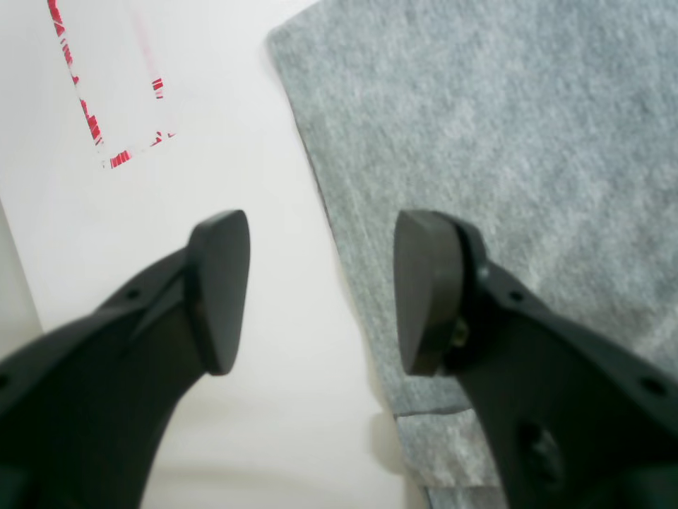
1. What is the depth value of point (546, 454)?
2.7 inches.
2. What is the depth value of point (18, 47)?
13.5 inches.
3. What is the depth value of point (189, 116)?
10.8 inches.
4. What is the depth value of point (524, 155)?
7.7 inches.
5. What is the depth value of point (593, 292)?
7.4 inches.
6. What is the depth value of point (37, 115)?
13.5 inches.
